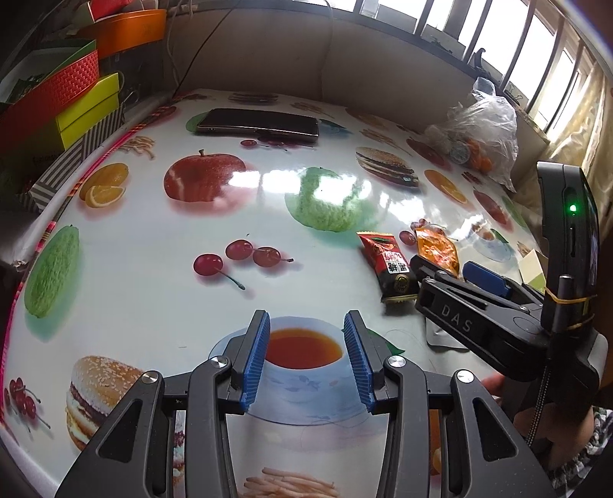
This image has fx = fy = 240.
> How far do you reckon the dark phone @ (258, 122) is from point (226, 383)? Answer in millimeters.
The actual distance between the dark phone @ (258, 122) and point (226, 383) is close to 302mm.
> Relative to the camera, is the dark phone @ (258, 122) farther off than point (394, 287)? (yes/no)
Yes.
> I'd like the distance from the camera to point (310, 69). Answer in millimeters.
Looking through the camera, point (310, 69) is about 371mm away.
